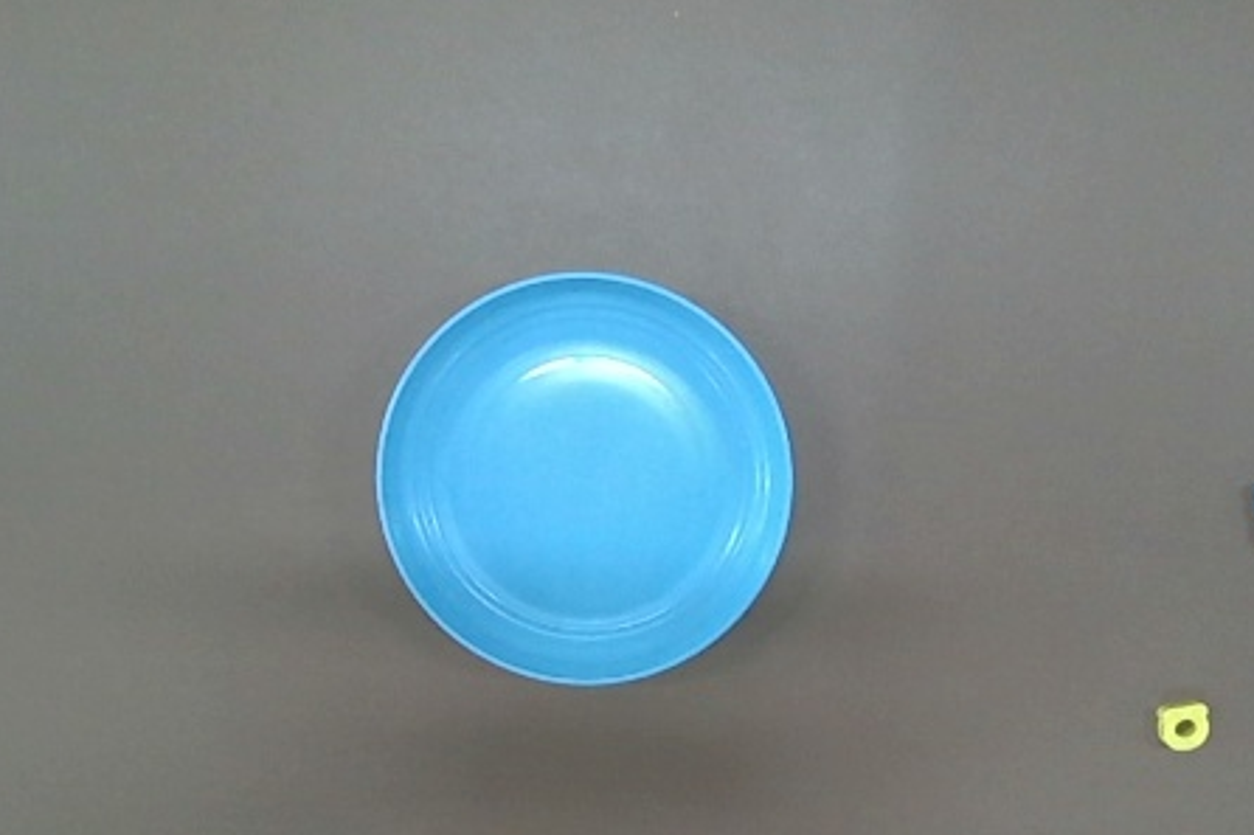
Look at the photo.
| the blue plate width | 8 in. |
